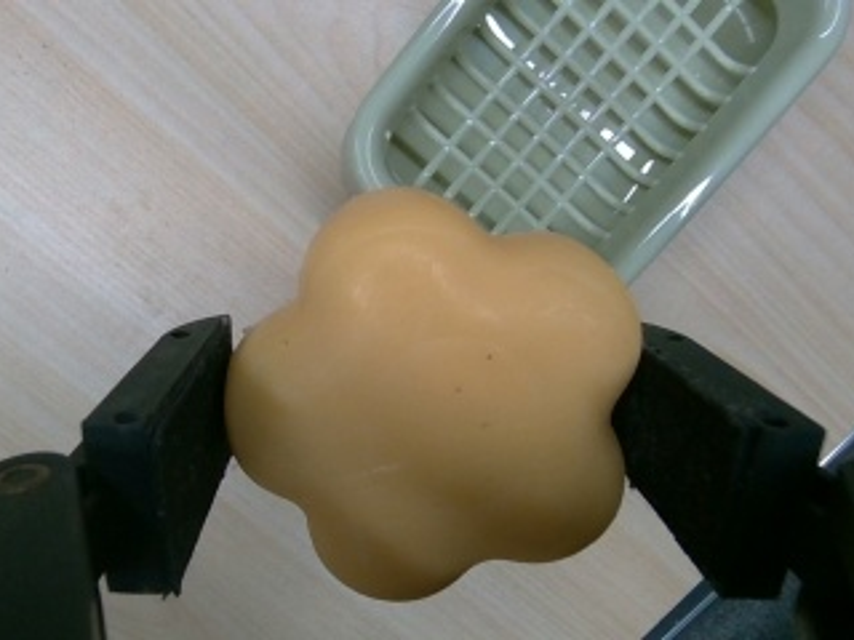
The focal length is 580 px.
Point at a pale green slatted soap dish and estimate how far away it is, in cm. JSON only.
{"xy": [569, 113], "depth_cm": 17.4}
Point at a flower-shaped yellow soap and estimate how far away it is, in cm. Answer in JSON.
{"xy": [425, 382], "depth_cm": 7.0}
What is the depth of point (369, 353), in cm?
7.0
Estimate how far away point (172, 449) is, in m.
0.068
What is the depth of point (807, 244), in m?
0.193
